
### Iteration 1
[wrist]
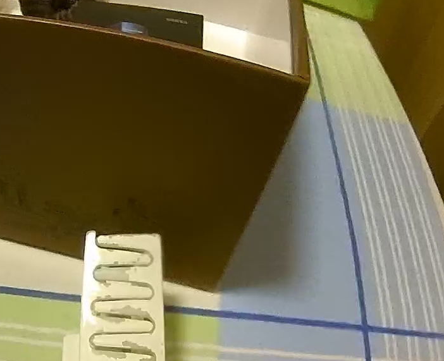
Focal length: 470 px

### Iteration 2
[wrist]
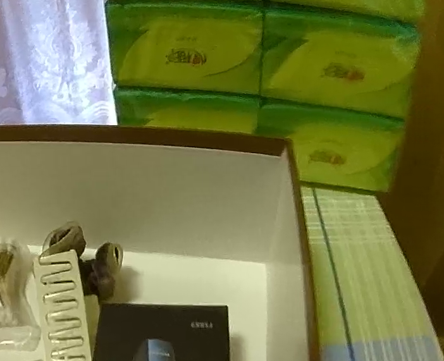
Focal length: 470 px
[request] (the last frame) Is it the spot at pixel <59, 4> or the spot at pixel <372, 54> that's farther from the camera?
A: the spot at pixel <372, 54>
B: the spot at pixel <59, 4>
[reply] B
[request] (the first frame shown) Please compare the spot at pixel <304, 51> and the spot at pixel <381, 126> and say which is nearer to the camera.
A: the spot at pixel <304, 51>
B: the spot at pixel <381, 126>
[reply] A
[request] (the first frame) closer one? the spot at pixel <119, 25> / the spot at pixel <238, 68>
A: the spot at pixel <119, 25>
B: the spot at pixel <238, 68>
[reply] B
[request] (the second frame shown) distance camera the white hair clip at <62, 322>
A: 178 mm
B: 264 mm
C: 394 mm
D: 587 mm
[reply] B
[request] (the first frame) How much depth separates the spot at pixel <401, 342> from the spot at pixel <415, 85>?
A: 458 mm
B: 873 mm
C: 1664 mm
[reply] A
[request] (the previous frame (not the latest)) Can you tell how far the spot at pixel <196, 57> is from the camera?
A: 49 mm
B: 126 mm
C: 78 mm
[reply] B
